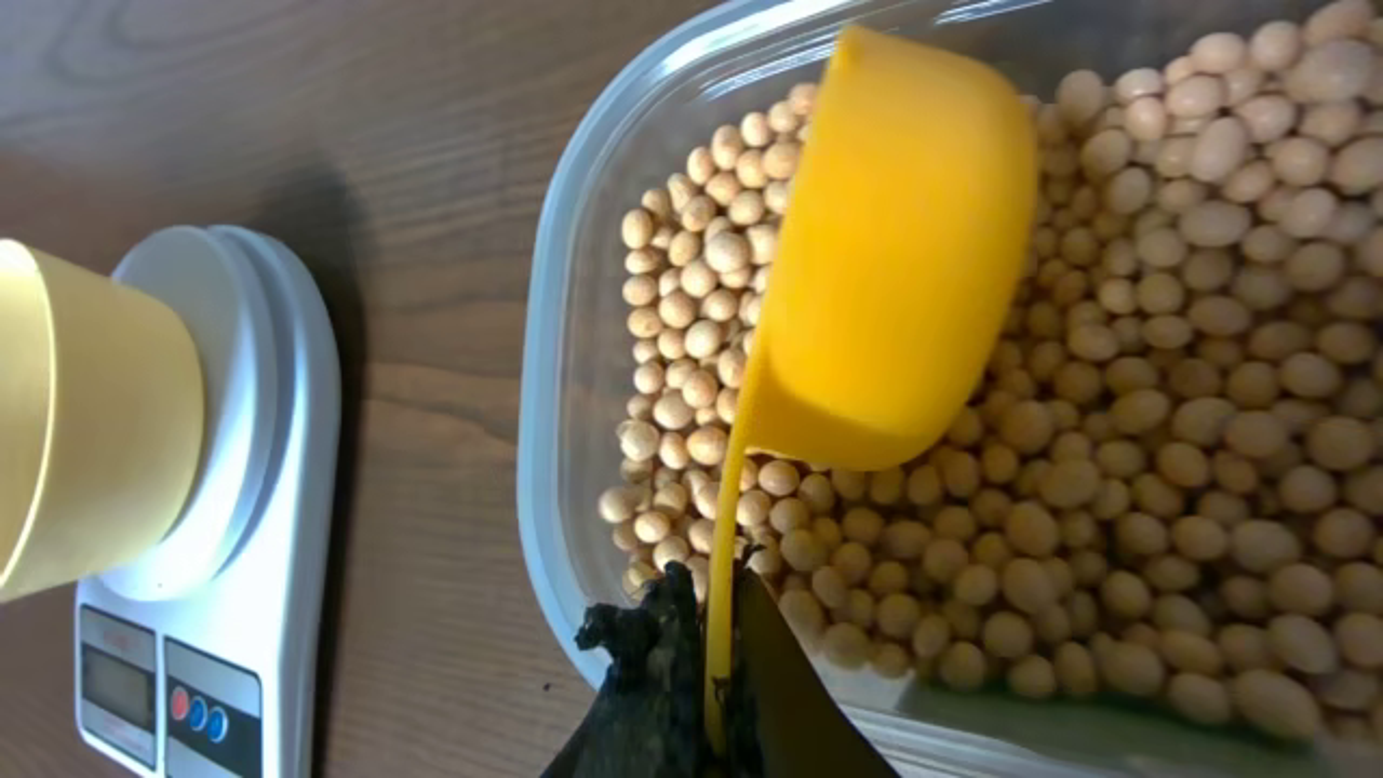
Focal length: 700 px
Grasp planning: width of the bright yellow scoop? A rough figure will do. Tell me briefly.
That'd be about 32 millimeters.
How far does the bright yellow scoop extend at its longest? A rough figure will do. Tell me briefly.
My estimate is 58 millimeters.
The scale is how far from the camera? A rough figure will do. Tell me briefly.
The camera is 258 millimeters from the scale.
